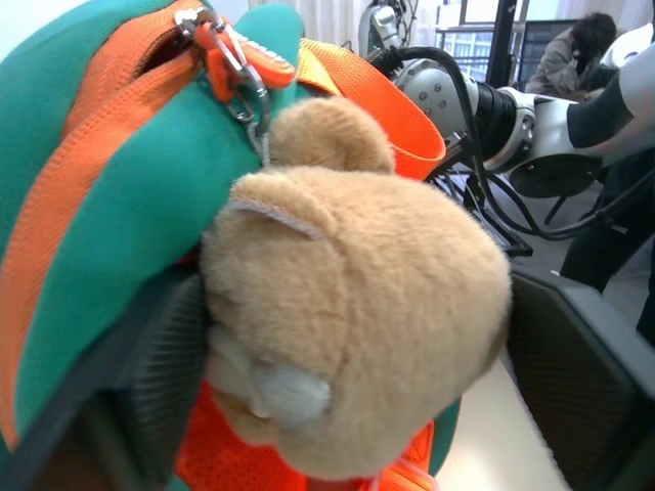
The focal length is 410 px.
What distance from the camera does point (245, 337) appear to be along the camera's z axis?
0.074m

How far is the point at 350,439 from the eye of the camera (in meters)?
0.075

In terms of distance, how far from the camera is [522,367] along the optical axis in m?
0.083

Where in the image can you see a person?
(588,46)

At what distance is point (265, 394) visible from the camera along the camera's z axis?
0.246ft

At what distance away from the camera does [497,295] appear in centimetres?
8.0

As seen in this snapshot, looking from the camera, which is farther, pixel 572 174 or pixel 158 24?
pixel 572 174

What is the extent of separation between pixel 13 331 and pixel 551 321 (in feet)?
0.340

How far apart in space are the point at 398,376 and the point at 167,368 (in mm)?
40

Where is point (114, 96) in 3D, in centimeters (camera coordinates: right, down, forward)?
(-4.3, -3.1, 8.1)

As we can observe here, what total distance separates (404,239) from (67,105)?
0.081 meters

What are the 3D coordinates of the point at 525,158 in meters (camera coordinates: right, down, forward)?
(0.155, -0.070, 0.313)

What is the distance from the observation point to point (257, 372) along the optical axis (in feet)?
0.250

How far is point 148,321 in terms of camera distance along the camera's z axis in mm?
67

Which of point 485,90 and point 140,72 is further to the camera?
point 485,90

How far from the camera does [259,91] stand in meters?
0.085

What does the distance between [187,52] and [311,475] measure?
0.094 meters
